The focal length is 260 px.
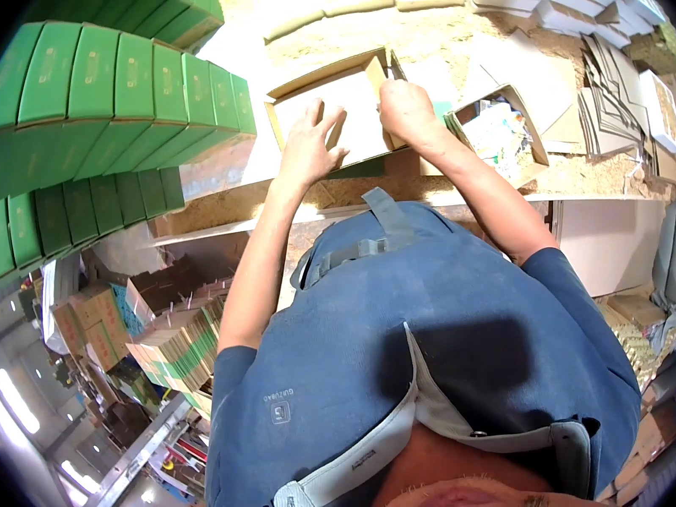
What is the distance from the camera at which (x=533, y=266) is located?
0.262 m

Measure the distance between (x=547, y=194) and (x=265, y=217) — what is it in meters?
0.728

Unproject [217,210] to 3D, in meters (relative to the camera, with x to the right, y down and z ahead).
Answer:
(-0.458, -0.161, 0.899)

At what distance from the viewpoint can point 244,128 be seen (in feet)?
1.929

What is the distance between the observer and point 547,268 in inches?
9.63

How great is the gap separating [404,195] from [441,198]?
10.9 cm

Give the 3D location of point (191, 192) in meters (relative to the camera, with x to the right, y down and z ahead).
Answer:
(-0.490, -0.200, 0.749)

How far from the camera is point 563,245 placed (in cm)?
98.1

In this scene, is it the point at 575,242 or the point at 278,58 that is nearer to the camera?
the point at 278,58

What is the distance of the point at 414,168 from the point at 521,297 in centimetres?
58.1

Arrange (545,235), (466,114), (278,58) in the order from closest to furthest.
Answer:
(545,235) → (466,114) → (278,58)

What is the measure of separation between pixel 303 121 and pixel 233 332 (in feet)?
1.175

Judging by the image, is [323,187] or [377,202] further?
[323,187]

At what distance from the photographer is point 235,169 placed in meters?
0.692

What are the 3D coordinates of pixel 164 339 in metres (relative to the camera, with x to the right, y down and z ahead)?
(-0.727, 0.358, 0.863)

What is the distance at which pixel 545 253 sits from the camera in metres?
0.265

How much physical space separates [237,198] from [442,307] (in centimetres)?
86.2

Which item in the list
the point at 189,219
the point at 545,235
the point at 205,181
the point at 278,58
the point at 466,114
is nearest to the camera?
the point at 545,235

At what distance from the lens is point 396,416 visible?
0.123 m

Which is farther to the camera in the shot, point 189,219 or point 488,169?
point 189,219

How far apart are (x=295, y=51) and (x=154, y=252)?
79.07 inches

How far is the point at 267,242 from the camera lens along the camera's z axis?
35.6 cm

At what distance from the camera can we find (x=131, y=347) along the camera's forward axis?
910mm
